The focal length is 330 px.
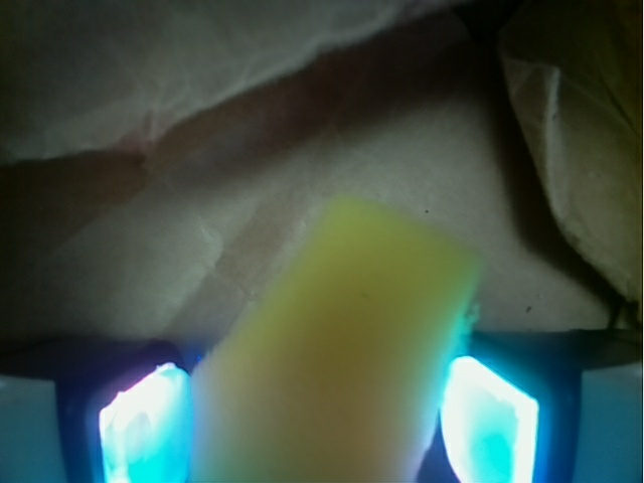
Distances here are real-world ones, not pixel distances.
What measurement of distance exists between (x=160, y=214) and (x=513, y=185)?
8.3cm

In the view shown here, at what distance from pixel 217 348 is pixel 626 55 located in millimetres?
129

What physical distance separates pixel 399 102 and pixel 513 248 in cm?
4.5

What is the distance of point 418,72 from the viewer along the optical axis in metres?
0.083

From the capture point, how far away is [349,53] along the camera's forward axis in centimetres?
8.0

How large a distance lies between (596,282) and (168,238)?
0.327ft

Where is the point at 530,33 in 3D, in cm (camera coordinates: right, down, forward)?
(5.9, -5.6, 7.9)

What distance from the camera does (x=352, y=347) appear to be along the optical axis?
7.3cm

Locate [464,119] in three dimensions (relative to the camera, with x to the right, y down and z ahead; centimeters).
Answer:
(4.0, -3.2, 8.2)

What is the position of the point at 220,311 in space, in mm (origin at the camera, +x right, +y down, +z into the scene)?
(-19, 15, 74)

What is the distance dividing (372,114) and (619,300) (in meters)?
0.075

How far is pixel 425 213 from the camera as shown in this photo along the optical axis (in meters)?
0.079

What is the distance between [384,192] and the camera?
79 millimetres

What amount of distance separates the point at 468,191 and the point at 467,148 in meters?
0.011

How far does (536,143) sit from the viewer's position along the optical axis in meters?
0.062

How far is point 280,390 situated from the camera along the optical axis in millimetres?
72

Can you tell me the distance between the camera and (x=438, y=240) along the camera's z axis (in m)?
0.077

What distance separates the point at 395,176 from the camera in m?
0.080
